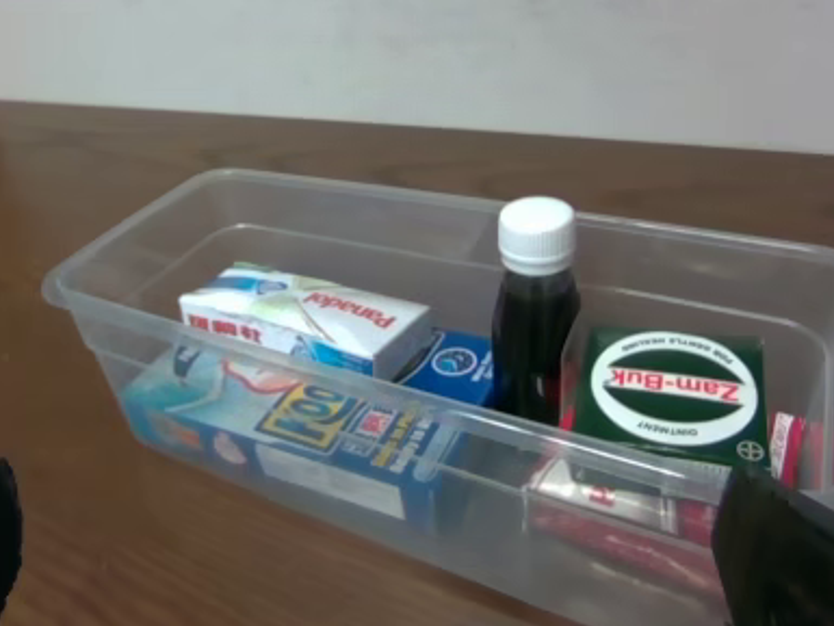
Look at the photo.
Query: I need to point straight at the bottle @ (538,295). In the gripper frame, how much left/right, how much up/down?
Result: right by 6.7 cm; down by 5.6 cm
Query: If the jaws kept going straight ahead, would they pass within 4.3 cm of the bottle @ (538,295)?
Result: no
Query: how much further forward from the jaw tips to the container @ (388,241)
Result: 26.2 cm
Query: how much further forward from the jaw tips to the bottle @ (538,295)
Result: 17.7 cm
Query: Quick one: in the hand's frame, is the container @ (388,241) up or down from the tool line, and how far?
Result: down by 6.9 cm
